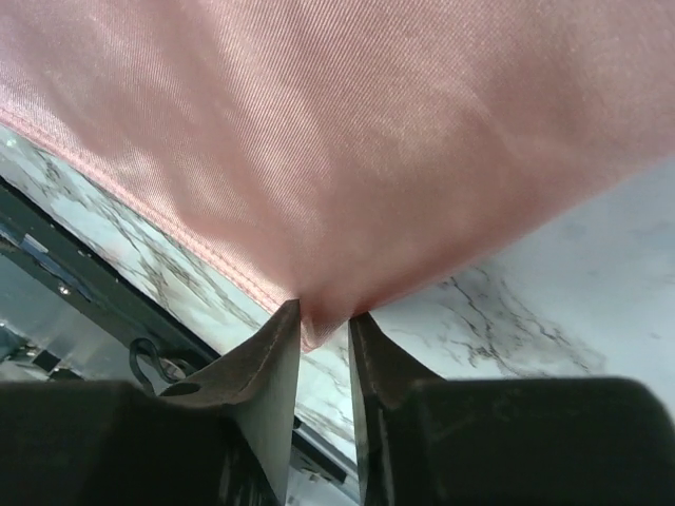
Measured point to point, the point at (641, 134) and the napkin at (315, 127) are 6.4 cm apart.
From the viewpoint of this photo, the napkin at (315, 127) is 9.8 cm away.
The 3D distance between the point at (261, 438) and the point at (494, 452) comes to 6.5 cm.
The real-world distance between the point at (637, 62) and the point at (379, 72) is approximately 4.3 cm.
